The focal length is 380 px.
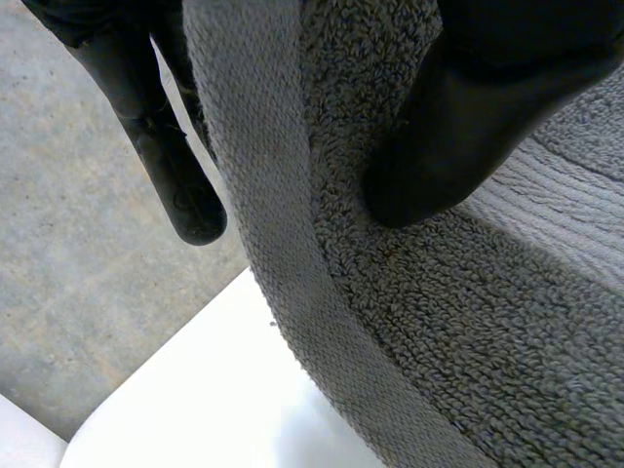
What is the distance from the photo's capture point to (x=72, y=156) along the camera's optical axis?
46.0 centimetres

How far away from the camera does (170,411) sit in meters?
0.358

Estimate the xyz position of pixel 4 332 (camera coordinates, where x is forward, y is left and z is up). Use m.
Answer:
(0.444, 0.361, -0.112)

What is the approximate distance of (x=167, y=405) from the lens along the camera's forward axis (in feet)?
1.222

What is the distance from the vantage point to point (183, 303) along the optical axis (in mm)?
520

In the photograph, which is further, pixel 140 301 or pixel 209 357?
pixel 140 301

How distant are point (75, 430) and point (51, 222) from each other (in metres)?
0.262

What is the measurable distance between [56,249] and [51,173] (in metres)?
0.091

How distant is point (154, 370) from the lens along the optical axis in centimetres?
45.9

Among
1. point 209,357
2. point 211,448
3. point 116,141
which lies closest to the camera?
point 211,448

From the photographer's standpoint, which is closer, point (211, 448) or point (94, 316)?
point (211, 448)

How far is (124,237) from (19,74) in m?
0.216

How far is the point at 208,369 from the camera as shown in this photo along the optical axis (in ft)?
1.245

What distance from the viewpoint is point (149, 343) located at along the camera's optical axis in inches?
19.91

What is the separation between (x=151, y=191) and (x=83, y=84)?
0.148m

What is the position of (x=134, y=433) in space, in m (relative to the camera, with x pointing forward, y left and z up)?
(0.370, 0.174, -0.191)

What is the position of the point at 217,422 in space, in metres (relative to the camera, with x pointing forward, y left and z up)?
(0.304, 0.076, -0.148)

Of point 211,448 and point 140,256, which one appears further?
point 140,256

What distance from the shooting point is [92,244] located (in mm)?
474

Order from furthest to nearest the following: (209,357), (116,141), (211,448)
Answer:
(116,141)
(209,357)
(211,448)

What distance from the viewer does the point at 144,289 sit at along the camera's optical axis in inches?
19.71

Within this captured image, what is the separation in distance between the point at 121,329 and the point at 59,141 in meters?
0.243

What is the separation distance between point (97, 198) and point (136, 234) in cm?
6.2
